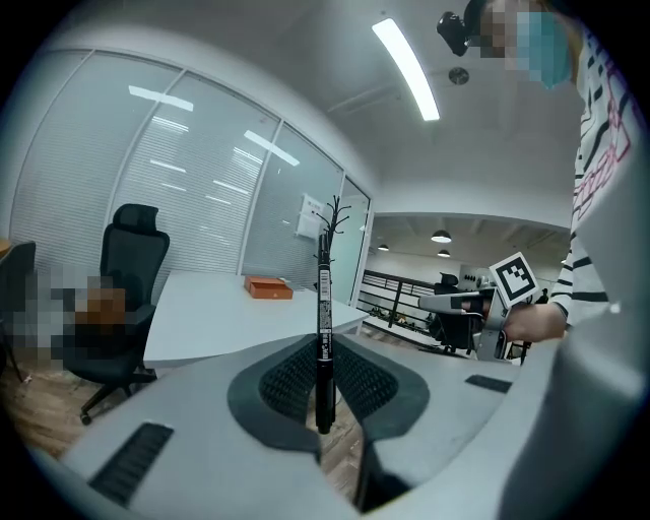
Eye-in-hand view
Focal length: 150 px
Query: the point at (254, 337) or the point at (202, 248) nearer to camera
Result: The point at (254, 337)
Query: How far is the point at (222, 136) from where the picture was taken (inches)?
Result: ~36.7 inches
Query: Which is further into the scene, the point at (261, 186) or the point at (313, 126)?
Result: The point at (313, 126)
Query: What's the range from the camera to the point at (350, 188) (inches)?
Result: ~91.7 inches
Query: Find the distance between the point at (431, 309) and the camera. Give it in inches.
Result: ~8.6 inches
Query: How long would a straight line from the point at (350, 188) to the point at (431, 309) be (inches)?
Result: ~97.0 inches
